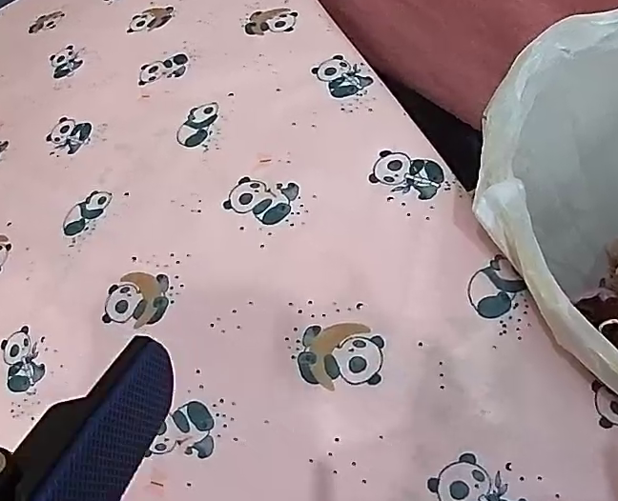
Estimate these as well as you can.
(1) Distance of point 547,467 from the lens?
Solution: approximately 0.187 m
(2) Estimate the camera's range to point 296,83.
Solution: approximately 0.319 m
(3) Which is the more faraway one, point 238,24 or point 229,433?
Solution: point 238,24
